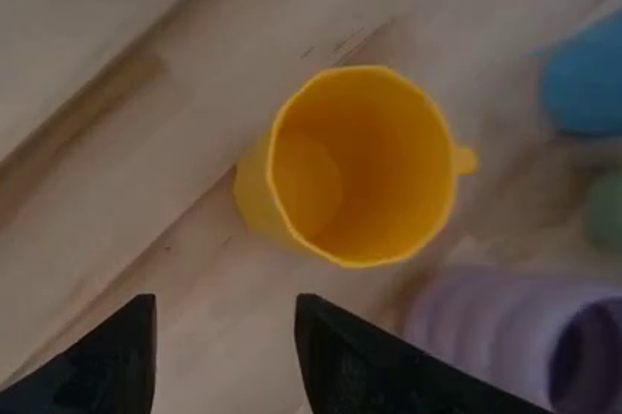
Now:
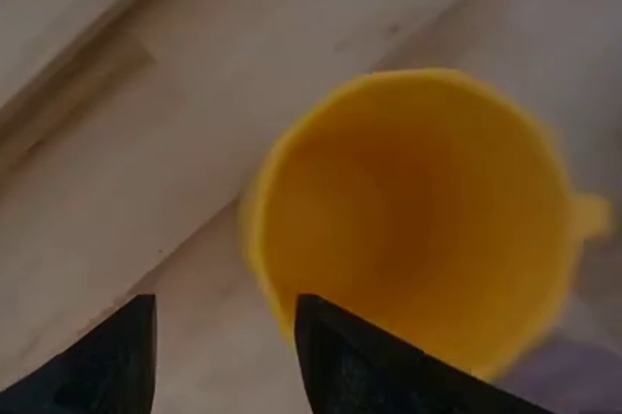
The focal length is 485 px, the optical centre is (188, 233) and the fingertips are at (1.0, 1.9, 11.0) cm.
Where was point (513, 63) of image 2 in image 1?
[423, 67]
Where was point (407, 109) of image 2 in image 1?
[355, 94]
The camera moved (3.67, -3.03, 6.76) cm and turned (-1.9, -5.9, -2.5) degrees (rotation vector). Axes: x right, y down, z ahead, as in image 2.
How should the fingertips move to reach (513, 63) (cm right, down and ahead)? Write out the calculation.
Same point in image 1: (423, 67)
Lens distortion: small, but the parallax is too slight for a reliable depth
Depth by eye: about 22.4 cm
Right of the camera: about 15.2 cm
Down from the camera: about -8.0 cm
Offset = (right, down, depth) - fingertips = (15.2, -8.0, 22.4) - (1.0, 1.9, 11.0) = (14.2, -9.9, 11.4) cm
Between the fingers? no
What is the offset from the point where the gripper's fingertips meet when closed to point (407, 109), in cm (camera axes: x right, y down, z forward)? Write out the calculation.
Same point in image 1: (355, 94)
Lens distortion: small
With the camera's turn undone = (355, 94) rotated by (1.9, 5.9, 2.5) degrees = (422, 79)
Parallax in y = 79 - 109 = -30 px
Pixels from centre = 79 - 233 = -154 px
Depth = (focal length * move down - pixels from centre * move ahead) / parallax = (485 * (-3.03) - (-154) * 6.76) / (-30) = (-1469.55 - (-1041.04)) / (-30) = -428.51 / (-30) = 14.3 cm
Right of the camera = (x - centre x) * depth / focal length = (407 - 188) * 14.3 / 485 = 6.5 cm
Down from the camera = (y - centre y) * depth / focal length = (109 - 233) * 14.3 / 485 = -3.7 cm
Offset = (right, down, depth) - fingertips = (6.5, -3.7, 14.3) - (1.0, 1.9, 11.0) = (5.5, -5.6, 3.3) cm
Between the fingers? no
